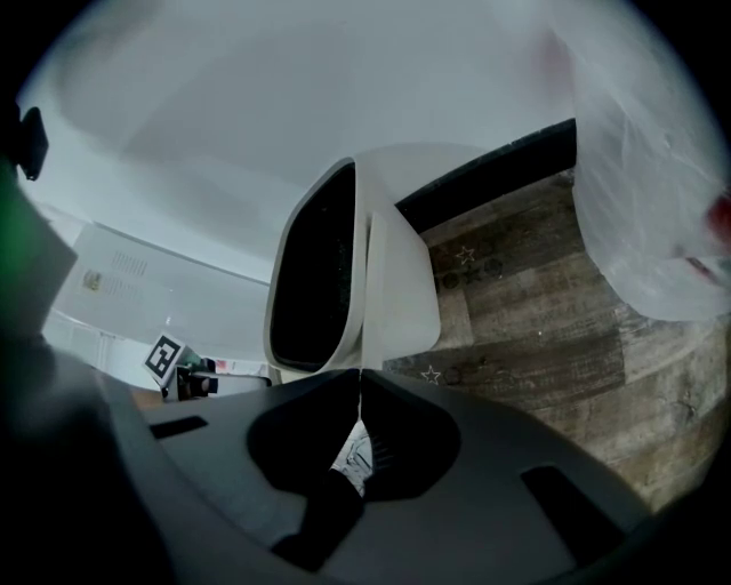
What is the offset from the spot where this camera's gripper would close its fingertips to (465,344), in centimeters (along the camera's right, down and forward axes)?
(17.0, 3.5, 14.3)

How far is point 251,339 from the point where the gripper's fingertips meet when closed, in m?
0.571

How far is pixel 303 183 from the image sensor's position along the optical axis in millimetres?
246

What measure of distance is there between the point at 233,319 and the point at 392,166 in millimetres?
613

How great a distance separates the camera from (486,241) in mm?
260

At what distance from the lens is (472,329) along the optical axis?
24.8 cm

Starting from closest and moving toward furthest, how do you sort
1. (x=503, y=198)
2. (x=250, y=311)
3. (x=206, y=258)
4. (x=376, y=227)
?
(x=376, y=227)
(x=503, y=198)
(x=206, y=258)
(x=250, y=311)

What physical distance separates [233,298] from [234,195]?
38.7cm

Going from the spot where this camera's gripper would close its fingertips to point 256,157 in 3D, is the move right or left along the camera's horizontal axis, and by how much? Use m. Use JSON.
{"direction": "left", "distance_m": 0.151}

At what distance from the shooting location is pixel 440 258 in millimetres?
314

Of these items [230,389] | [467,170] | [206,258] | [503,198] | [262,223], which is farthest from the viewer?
[206,258]

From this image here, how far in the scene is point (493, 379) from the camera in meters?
0.206

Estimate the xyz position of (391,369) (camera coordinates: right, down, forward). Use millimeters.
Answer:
(53, 160, 326)

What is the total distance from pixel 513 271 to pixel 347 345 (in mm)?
276

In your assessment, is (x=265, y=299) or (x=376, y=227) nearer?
(x=376, y=227)

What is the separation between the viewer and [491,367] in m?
0.214

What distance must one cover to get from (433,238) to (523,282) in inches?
7.33

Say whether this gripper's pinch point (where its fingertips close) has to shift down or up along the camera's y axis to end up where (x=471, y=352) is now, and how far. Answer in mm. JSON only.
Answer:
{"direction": "down", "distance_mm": 46}

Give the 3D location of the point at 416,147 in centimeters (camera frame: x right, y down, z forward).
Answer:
(7.2, -19.9, 19.7)

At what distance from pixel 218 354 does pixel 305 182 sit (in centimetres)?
55.1

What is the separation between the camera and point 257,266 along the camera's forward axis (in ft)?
1.567

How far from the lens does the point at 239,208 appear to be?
273 millimetres

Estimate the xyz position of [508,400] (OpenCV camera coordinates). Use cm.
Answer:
(20.8, 16.0, 18.1)

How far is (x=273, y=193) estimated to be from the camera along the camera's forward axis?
0.257 m

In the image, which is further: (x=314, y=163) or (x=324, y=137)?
(x=314, y=163)

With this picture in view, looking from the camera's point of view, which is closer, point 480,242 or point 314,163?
point 314,163

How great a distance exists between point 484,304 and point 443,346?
0.098m
